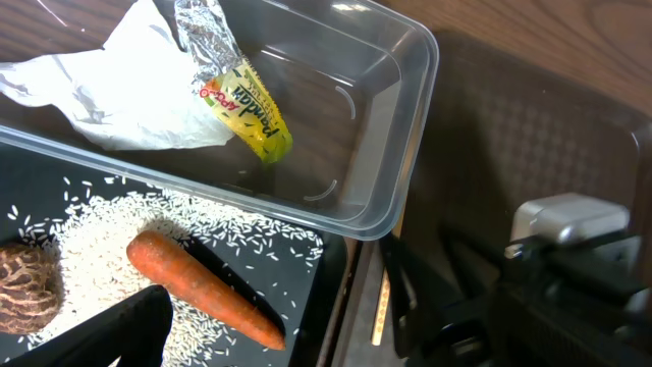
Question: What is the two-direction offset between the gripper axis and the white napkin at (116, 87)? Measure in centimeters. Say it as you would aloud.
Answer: Left: fifteen centimetres, then up: three centimetres.

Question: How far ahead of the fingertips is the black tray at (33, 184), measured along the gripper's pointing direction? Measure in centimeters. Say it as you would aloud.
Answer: Thirteen centimetres.

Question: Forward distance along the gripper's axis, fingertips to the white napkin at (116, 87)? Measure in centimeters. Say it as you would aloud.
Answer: Seventeen centimetres.

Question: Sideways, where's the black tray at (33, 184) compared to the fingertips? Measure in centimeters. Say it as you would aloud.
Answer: Left: twenty-one centimetres.

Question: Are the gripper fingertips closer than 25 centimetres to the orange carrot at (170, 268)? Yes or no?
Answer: Yes.

